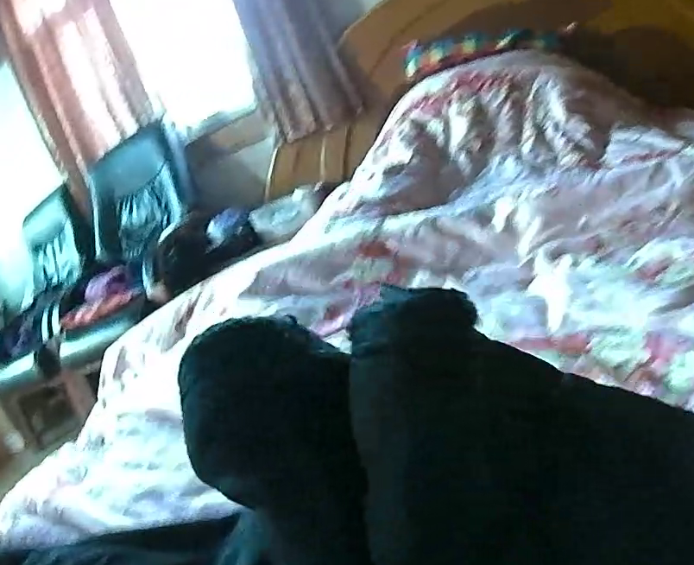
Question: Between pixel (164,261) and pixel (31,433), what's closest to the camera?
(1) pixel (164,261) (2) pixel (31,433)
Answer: 1

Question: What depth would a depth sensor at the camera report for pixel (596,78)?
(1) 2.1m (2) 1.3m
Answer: 2

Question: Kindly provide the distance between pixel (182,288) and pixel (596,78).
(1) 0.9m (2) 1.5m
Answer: 2

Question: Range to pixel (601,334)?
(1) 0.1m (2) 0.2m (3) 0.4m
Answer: 3

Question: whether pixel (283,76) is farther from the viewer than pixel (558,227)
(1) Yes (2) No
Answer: 1

